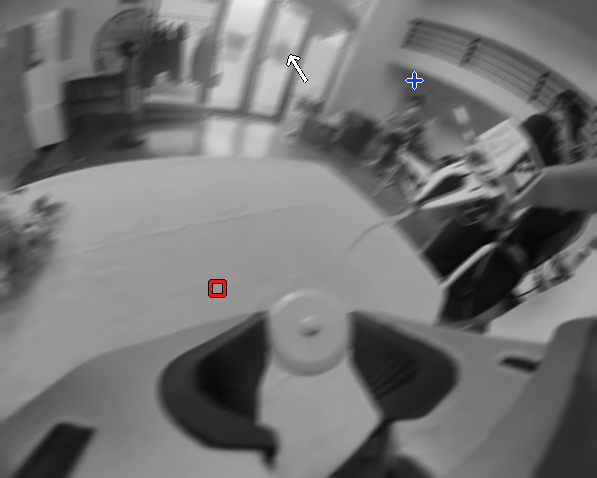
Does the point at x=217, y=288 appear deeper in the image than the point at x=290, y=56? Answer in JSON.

{"answer": false}

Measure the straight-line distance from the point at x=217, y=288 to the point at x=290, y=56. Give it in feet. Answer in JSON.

{"answer_ft": 14.0}

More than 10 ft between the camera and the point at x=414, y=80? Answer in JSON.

{"answer": true}

